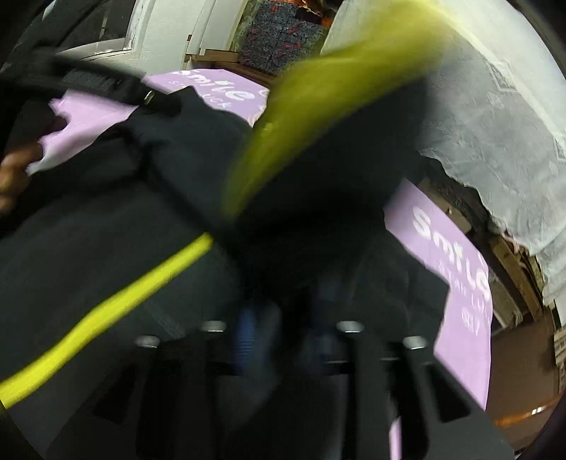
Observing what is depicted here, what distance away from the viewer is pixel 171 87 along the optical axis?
0.30 m

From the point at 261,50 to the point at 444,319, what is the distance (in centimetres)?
140.8

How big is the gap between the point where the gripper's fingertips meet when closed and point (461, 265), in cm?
32.2

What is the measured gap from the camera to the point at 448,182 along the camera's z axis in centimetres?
69.1

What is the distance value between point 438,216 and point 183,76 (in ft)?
1.93

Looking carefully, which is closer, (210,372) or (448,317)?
(210,372)

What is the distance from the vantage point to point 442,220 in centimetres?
31.6

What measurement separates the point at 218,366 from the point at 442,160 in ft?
3.08

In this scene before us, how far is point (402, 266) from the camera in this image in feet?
0.49

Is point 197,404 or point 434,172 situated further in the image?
point 434,172

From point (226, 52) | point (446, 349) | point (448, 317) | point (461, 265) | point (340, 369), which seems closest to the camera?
point (340, 369)

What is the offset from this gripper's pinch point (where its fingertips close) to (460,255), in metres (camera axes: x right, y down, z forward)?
(0.306, 0.004, 0.146)

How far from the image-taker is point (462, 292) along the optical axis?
0.712 ft

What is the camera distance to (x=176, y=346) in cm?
6.7

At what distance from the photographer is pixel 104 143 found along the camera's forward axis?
14.6 cm

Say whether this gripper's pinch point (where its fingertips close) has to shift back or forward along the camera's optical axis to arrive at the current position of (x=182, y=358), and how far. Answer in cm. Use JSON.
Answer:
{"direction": "back", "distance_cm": 6.9}

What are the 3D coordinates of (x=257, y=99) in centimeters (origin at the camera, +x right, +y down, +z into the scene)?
(-4.1, -24.4, 34.9)

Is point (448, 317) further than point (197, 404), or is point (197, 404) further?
point (448, 317)

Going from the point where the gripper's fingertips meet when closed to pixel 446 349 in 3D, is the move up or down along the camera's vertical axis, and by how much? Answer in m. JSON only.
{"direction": "down", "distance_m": 0.082}

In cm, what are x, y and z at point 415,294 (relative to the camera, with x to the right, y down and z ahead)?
(10.4, 4.8, 13.9)

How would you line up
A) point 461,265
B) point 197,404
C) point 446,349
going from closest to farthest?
point 197,404 < point 446,349 < point 461,265

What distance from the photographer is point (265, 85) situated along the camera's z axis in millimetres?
876

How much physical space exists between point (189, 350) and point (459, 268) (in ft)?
1.19

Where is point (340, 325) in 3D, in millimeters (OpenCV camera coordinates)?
(24, 38, 79)

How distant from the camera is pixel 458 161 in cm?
60.4

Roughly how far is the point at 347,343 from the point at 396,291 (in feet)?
0.27

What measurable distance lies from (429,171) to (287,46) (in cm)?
95.7
